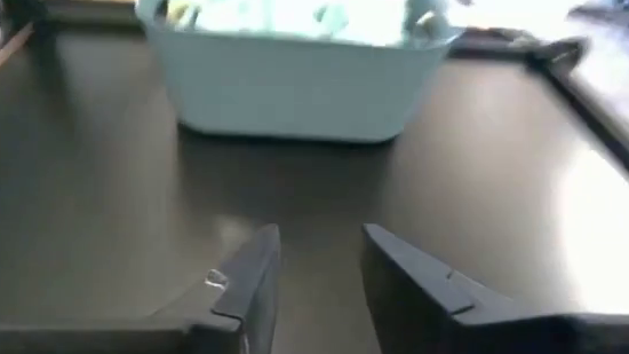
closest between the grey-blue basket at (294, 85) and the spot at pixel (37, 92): The grey-blue basket at (294, 85)
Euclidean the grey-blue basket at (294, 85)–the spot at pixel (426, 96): 21.7 centimeters
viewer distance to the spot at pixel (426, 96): 47.9 centimeters
